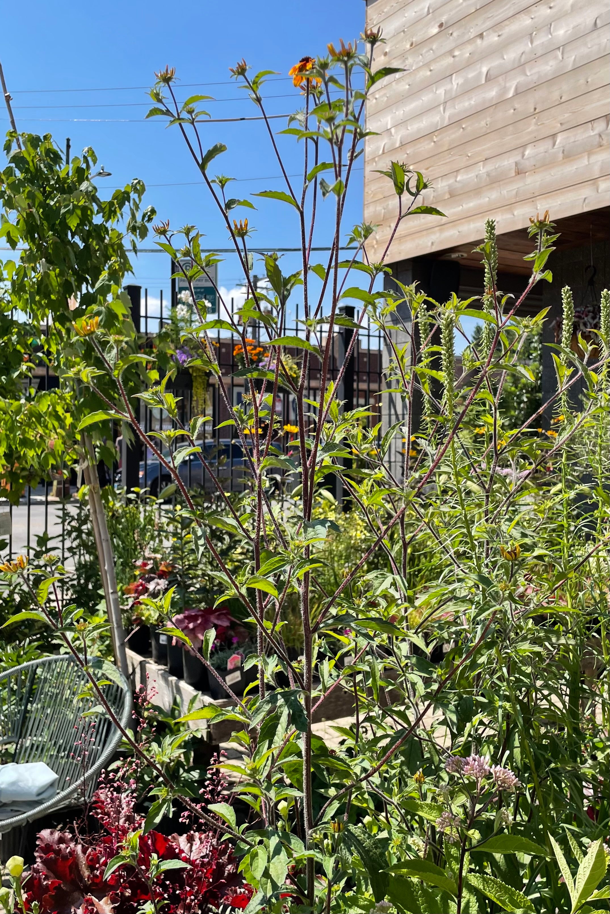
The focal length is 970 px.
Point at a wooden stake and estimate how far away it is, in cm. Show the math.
Pixel: (104, 556)
Edge pixels: (84, 435), (126, 676)
Size in pixels = √((126 − 84)² + (676 − 435)²) = 245 px
True size ≈ 105.0 cm
Distance = focal length × true size / size in pixels = 970 × 105.0 / 245 = 415.7 cm
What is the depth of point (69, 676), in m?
3.71
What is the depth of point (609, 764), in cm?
262.6
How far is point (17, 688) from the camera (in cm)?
372.4
